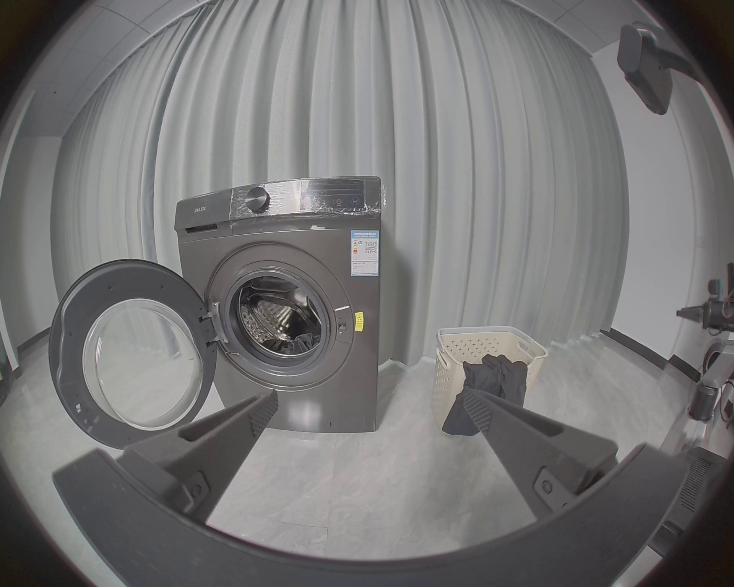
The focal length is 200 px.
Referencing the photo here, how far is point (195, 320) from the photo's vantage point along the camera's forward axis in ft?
1.414

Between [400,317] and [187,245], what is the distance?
948mm

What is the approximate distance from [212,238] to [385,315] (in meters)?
0.800

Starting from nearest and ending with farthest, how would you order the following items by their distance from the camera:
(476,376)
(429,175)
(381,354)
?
(476,376), (429,175), (381,354)

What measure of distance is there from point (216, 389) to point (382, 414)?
66.7 cm

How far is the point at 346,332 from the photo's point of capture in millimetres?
535

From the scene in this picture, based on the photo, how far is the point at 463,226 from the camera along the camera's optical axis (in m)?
0.859

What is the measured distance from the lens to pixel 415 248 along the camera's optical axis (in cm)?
89.5

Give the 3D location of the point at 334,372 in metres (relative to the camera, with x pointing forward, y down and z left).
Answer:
(0.569, 0.240, 0.097)

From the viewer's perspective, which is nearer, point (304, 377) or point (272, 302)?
point (304, 377)

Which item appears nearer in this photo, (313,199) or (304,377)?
(313,199)

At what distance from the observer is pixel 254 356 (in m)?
0.555

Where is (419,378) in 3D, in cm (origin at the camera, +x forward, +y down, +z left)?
(98.0, 44.8, -27.9)

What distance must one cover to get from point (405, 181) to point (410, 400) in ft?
3.307

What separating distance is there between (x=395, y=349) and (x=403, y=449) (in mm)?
567

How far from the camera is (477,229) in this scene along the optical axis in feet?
2.880

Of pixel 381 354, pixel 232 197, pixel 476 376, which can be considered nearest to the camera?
pixel 232 197

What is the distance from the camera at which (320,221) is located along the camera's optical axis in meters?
0.444

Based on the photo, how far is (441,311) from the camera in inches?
40.10

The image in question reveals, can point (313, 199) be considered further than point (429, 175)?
No

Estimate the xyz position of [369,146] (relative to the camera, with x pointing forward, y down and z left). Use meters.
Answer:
(0.762, -0.653, -0.015)

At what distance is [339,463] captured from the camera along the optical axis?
538mm

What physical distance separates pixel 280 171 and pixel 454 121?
34.38 inches
